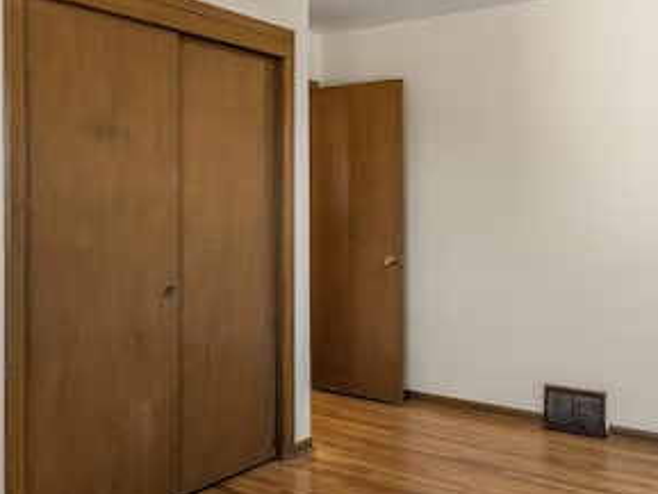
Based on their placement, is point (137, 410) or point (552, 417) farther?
point (552, 417)

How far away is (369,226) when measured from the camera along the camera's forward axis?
4.46 metres

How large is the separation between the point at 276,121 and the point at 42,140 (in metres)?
1.18

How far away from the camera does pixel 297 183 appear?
355 cm

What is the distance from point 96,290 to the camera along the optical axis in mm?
2826

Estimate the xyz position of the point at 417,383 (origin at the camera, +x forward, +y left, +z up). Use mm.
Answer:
(4471, -627, -920)

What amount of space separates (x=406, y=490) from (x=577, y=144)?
2.09 m

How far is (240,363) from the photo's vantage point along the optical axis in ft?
11.2

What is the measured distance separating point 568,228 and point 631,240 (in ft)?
1.26

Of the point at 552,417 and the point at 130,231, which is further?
the point at 552,417

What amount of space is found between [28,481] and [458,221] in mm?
2635

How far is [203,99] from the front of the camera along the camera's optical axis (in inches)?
125

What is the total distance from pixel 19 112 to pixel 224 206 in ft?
3.26

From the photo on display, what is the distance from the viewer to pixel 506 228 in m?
3.96

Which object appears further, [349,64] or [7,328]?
[349,64]

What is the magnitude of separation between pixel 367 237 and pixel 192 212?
5.21 ft

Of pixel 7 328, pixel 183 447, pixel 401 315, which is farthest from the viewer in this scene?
pixel 401 315

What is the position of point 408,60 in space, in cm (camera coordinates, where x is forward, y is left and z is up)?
(437, -55, 127)

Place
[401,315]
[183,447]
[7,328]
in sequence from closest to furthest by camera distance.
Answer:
1. [7,328]
2. [183,447]
3. [401,315]

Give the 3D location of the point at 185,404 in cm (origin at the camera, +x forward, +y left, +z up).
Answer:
(318, 61, -70)

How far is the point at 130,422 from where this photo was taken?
2958mm

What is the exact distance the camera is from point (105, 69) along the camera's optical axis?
278cm

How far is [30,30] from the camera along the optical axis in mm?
2577
